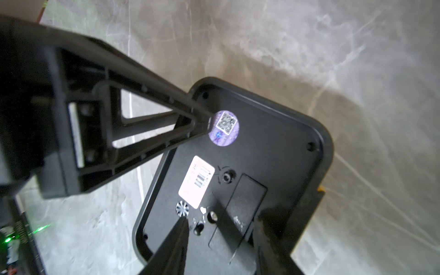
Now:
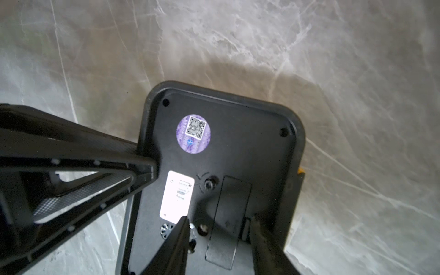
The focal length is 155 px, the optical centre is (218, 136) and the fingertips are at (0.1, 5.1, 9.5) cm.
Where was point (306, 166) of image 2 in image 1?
[342, 192]
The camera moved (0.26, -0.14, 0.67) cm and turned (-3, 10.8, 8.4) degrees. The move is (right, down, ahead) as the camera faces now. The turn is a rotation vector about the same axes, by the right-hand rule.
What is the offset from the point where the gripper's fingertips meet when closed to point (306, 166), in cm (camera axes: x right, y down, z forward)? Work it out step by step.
In image 1: (342, 192)
Lens distortion: small
Without the rotation = (342, 192) rotated by (3, -10.8, -8.4) degrees = (304, 163)
Shift in y = 163 − 166 = -3 px, too small to triangulate
Depth ≈ 12.0 cm
Right of the camera ≈ 6.8 cm
Down from the camera ≈ 2.1 cm
From the fingertips = (right, down, depth) − fingertips = (6.8, 2.1, 12.0) − (0.1, 5.1, 9.5) = (6.7, -3.0, 2.5) cm
If I closed now, would that point be between the fingertips? no
